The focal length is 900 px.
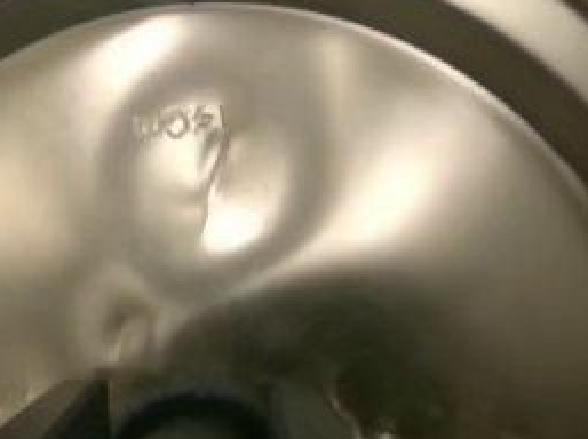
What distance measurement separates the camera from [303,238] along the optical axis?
0.475 feet

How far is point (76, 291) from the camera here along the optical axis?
0.15 meters

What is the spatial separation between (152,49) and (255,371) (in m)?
0.06

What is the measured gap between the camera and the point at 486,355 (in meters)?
0.15

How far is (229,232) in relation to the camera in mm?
146

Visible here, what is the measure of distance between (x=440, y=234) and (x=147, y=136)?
5.0 centimetres

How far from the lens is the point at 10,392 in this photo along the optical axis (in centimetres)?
14.9

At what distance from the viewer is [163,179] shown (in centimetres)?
14.6

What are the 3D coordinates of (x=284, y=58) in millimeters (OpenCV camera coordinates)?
(-2, -26, 141)

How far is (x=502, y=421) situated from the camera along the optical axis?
148mm

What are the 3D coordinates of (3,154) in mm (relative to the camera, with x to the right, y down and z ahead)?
(-48, -11, 148)

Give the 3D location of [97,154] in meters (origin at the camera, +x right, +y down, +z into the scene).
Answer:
(-0.032, -0.011, 0.146)

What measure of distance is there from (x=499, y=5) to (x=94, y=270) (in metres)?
0.08

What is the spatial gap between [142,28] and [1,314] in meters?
0.05

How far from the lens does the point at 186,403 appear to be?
0.441ft

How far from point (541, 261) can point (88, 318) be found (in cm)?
7.4

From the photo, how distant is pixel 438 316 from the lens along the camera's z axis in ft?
0.48
